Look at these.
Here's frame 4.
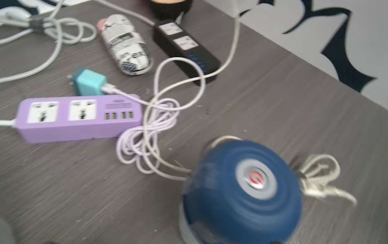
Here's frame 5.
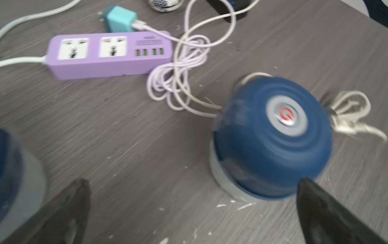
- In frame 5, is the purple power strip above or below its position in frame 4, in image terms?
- Above
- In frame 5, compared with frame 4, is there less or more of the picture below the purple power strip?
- More
